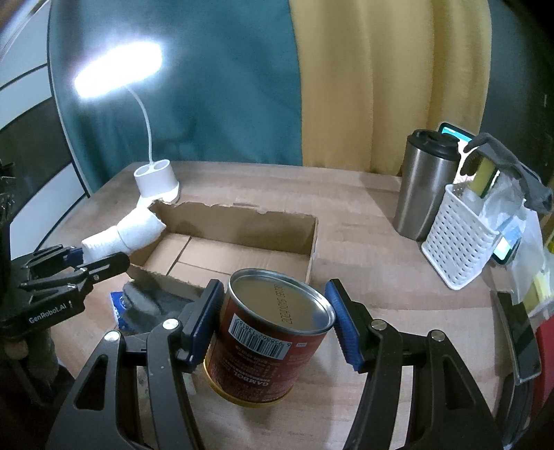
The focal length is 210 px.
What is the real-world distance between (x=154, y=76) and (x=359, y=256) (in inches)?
24.18

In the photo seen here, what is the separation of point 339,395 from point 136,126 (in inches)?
30.47

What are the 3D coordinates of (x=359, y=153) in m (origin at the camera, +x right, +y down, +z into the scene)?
(0.191, -0.165, 0.436)

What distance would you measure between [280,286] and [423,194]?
26.1 cm

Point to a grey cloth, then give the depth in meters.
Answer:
(145, 304), 0.193 meters

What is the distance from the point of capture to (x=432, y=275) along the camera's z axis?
24.3 cm

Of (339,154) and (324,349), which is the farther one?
(339,154)

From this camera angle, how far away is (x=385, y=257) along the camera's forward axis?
0.282 m

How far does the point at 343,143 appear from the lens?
429 mm

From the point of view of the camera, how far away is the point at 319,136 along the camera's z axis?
0.436 meters

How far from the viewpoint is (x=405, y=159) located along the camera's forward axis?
257 mm

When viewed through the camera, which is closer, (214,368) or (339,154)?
(214,368)

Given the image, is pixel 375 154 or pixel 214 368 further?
pixel 375 154

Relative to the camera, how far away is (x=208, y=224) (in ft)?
0.998

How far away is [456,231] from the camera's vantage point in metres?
0.199

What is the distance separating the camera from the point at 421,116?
361mm

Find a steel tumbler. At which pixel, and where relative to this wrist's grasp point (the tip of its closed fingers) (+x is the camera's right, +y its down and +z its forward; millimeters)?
[422,190], offset (205, -87, 113)

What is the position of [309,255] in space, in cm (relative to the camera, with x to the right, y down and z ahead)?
(4.8, 4.1, 28.8)

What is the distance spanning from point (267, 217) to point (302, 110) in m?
0.277
